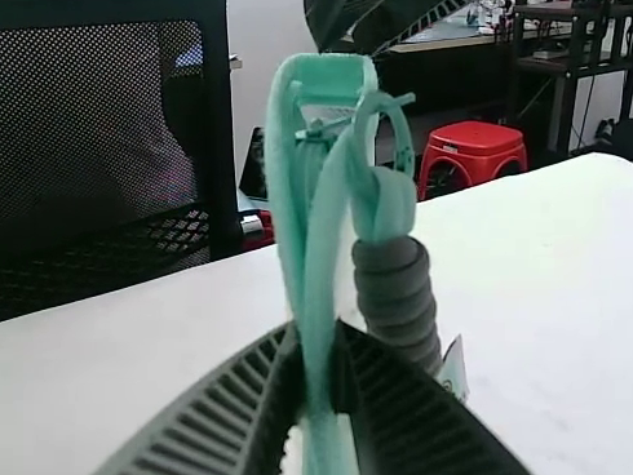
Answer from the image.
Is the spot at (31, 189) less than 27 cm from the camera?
Nope.
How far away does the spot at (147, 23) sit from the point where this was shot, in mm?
617
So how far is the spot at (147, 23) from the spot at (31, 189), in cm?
22.8
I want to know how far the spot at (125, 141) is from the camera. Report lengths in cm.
69.5
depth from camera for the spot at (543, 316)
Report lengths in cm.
37.8
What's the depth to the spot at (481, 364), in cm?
34.8
